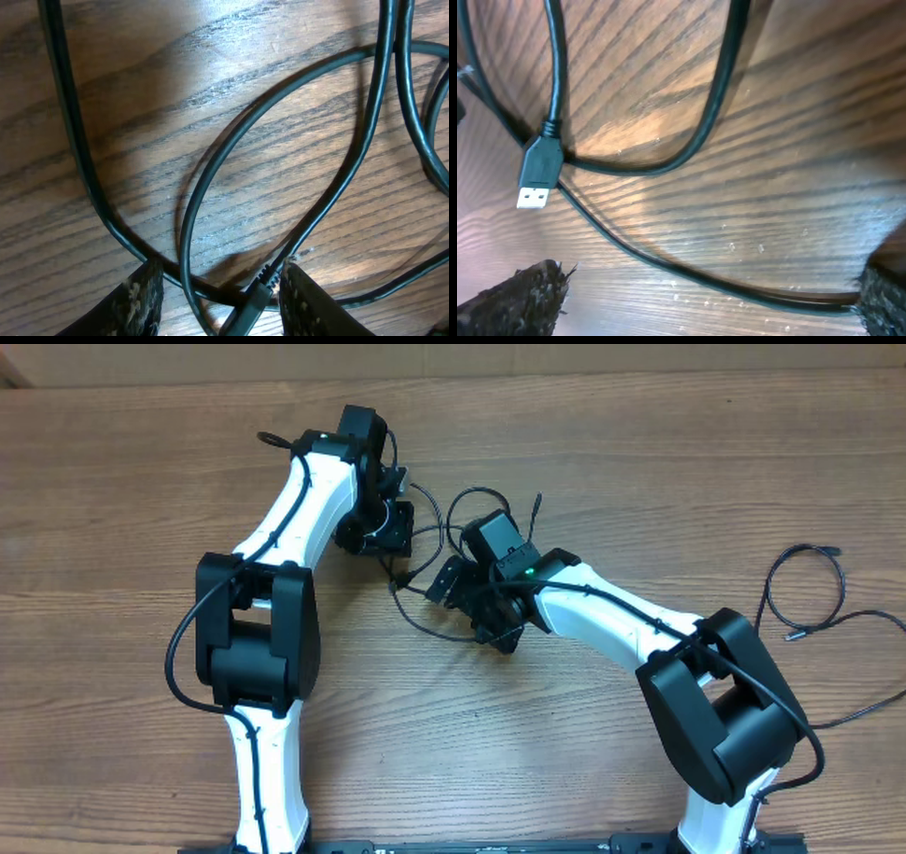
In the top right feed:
- gripper approach offset of the USB plug near (536, 183) (centimeters): 5.3
- side shift to align with the USB plug near (536, 183) (centimeters): left 8.5
- gripper-frame vertical shift to the USB plug near (536, 183) (centimeters): up 0.5
